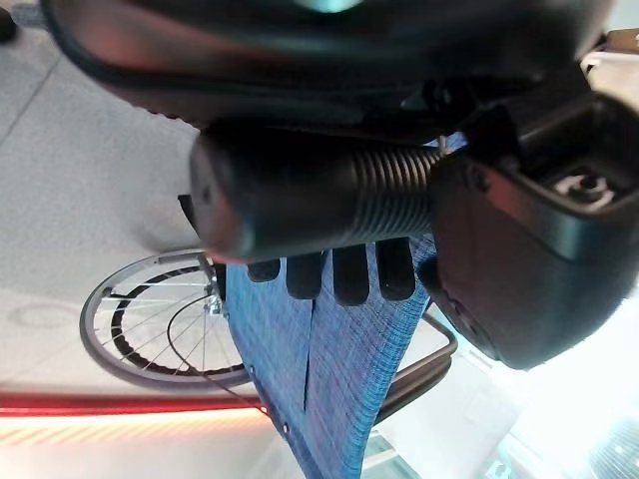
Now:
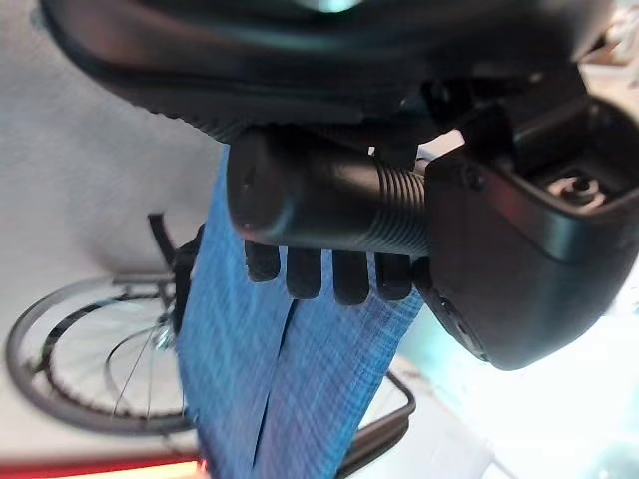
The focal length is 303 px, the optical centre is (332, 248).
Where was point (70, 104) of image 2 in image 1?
hidden
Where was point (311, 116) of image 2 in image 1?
on the gripper
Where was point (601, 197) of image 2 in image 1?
on the gripper
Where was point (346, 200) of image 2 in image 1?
on the gripper
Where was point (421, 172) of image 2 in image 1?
on the gripper
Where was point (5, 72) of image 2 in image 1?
hidden
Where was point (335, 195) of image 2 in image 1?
on the gripper
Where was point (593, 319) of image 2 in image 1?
on the gripper
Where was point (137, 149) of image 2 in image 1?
hidden
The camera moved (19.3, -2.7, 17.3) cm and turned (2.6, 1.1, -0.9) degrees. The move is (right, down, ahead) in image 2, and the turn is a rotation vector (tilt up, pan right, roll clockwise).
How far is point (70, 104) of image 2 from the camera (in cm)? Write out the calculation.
Same point in image 1: hidden, so can't triangulate
Estimated depth ~ 62.9 cm
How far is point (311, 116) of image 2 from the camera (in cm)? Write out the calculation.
Same point in image 1: it moves with the camera, so can't triangulate
Estimated depth ~ 5.7 cm
